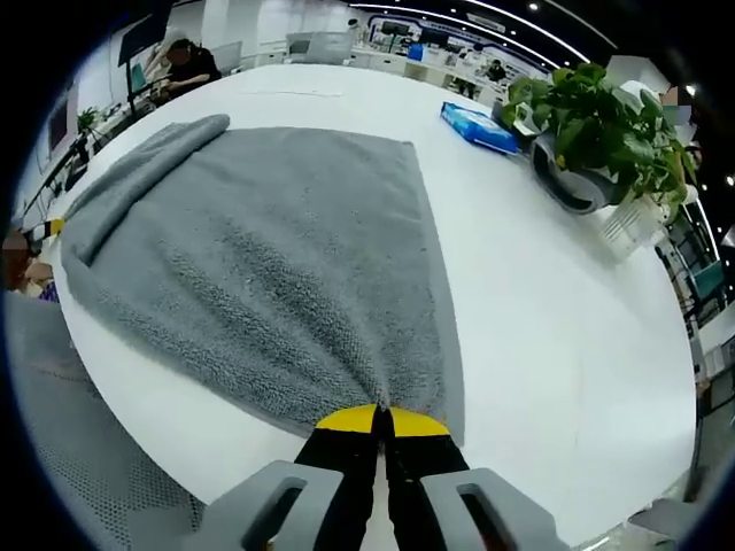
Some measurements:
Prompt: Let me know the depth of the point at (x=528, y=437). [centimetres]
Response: 11.7 centimetres, roughly.

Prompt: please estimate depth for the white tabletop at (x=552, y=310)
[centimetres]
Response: 17.7 centimetres, roughly.

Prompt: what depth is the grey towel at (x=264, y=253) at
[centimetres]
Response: Approximately 14.2 centimetres.

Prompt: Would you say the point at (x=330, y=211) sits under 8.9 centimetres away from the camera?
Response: nope

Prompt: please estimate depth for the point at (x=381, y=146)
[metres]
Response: Around 0.255 metres.

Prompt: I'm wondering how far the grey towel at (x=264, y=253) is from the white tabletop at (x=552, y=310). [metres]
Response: About 0.235 metres.

